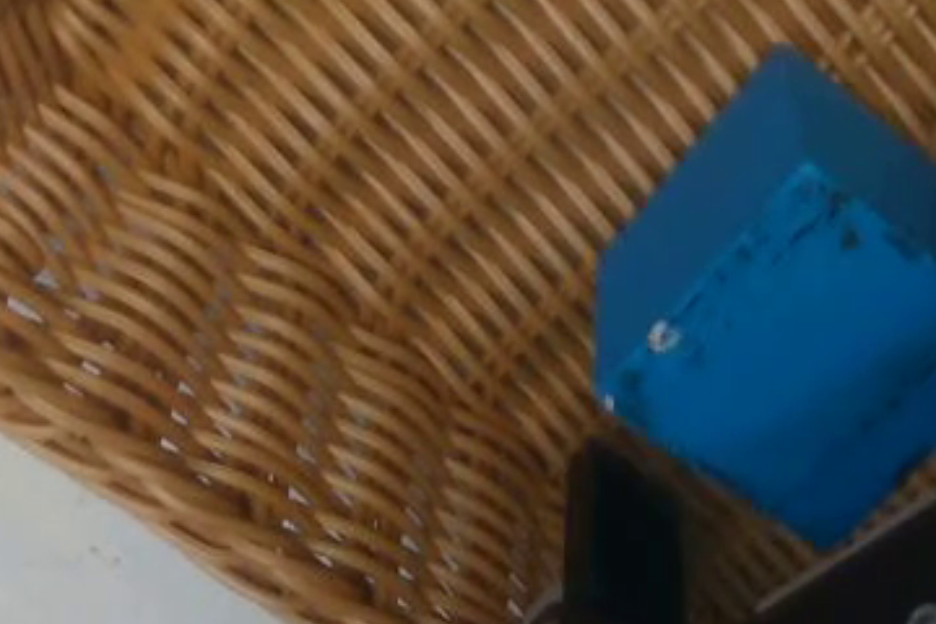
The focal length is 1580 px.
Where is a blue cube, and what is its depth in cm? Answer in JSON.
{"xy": [812, 315], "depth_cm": 23.7}
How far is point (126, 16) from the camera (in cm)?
26.3
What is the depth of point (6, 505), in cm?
33.0
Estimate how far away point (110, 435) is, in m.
0.246
